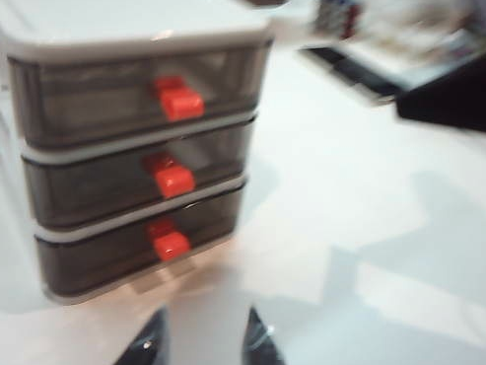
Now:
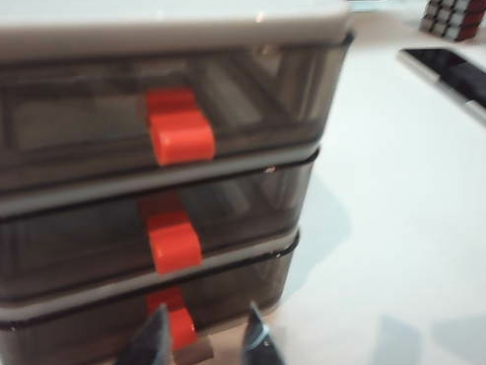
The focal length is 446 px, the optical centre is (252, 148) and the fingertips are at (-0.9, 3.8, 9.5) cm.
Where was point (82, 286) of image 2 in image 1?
[111, 215]
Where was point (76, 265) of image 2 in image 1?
[107, 200]
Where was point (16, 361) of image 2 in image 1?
[60, 277]
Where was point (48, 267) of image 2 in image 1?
[88, 202]
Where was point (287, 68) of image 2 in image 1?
[230, 63]
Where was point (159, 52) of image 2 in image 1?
[162, 54]
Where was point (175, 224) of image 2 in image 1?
[174, 166]
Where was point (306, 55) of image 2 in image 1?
[242, 54]
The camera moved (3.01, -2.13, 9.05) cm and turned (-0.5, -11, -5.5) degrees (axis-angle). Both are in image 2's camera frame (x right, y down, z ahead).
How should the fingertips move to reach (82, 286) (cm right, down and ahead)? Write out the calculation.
Same point in image 1: (111, 215)
Lens distortion: small
With the camera's turn undone = (111, 215) rotated by (0.5, 11, 5.5) degrees = (196, 199)
Shift in x = 196 - 82 = 114 px
Pixels from centre = 196 - 252 = -56 px
Depth = (focal length * move right - pixels from centre * move ahead) / shift = (446 * 3.01 - (-56) * 9.05) / 114 = (1342.46 - (-506.8)) / 114 = 1849.26 / 114 = 16.2 cm
Right of the camera = (x - centre x) * depth / focal length = (82 - 252) * 16.2 / 446 = -6.2 cm
Down from the camera = (y - centre y) * depth / focal length = (286 - 148) * 16.2 / 446 = 5.0 cm
Offset = (right, down, depth) - fingertips = (-6.2, 5.0, 16.2) - (-0.9, 3.8, 9.5) = (-5.3, 1.2, 6.7) cm
Is that point where the fingertips would close? no
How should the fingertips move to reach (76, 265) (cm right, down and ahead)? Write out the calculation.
Same point in image 1: (107, 200)
Lens distortion: small
With the camera's turn undone = (107, 200) rotated by (0.5, 11, 5.5) degrees = (193, 184)
Shift in x = 193 - 76 = 117 px
Pixels from centre = 193 - 252 = -59 px
Depth = (focal length * move right - pixels from centre * move ahead) / shift = (446 * 3.01 - (-59) * 9.05) / 117 = (1342.46 - (-533.95)) / 117 = 1876.41 / 117 = 16.0 cm
Right of the camera = (x - centre x) * depth / focal length = (76 - 252) * 16.0 / 446 = -6.3 cm
Down from the camera = (y - centre y) * depth / focal length = (265 - 148) * 16.0 / 446 = 4.2 cm
Offset = (right, down, depth) - fingertips = (-6.3, 4.2, 16.0) - (-0.9, 3.8, 9.5) = (-5.4, 0.4, 6.5) cm
Is that point where the fingertips would close? no
